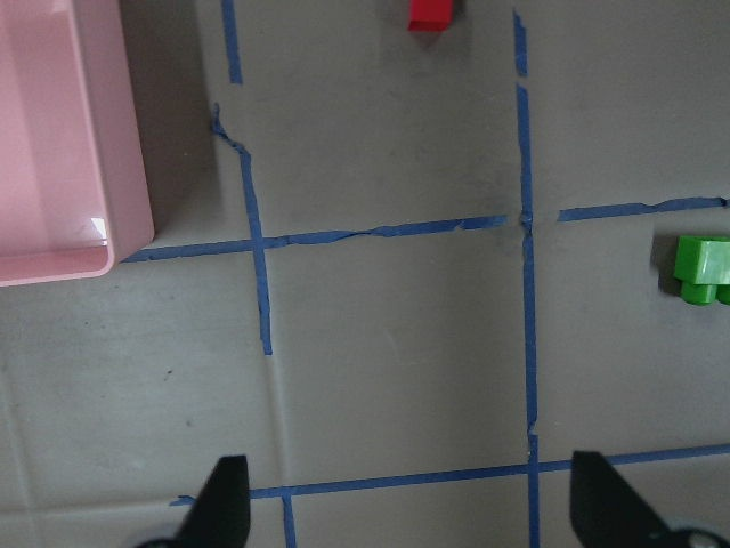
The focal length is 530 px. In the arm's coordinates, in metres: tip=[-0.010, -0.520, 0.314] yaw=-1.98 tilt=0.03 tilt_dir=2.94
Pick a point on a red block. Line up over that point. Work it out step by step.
Red block: at (427, 19)
Spot straight below the gripper: (380, 296)
Error right in the picture ≈ 0.038 m
Error up in the picture ≈ 0.224 m
Picture right, in the arm's axes = (cos(yaw), sin(yaw)) = (cos(-1.98), sin(-1.98)) = (-0.398, -0.917)
Picture up, in the arm's axes = (-sin(yaw), cos(yaw)) = (0.917, -0.398)
Move = error right × picture right + error up × picture up = 0.038 × (-0.398, -0.917) + 0.224 × (0.917, -0.398) = (0.190, -0.124) m
Target = tip + move = (-0.010, -0.520) + (0.190, -0.124) = (0.180, -0.644) m
Length of the move = √(0.190² + (-0.124)²) = 0.227 m
Lined up already (within 0.02 m)? 0.227 ≥ 0.02, so no
